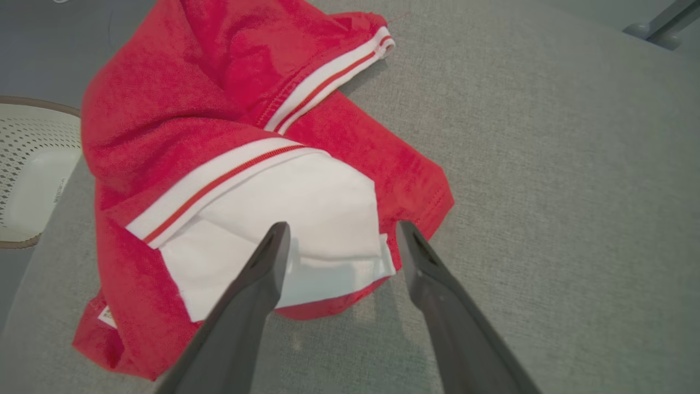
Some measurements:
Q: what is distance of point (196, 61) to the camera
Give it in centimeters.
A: approximately 12.8 centimeters
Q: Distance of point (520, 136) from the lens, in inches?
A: approximately 7.4 inches
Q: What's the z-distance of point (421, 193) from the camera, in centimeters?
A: approximately 15.6 centimeters
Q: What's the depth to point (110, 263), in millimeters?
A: approximately 139 millimeters
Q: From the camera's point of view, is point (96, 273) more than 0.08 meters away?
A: yes
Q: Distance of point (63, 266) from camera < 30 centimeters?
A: yes
